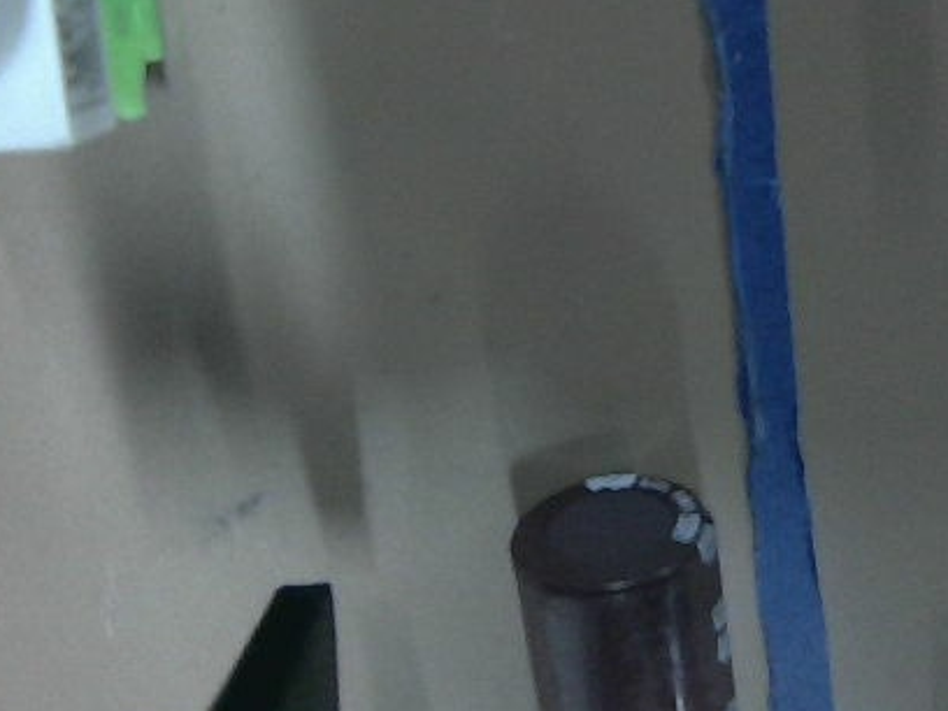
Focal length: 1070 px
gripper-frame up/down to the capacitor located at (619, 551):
up: 1 centimetre
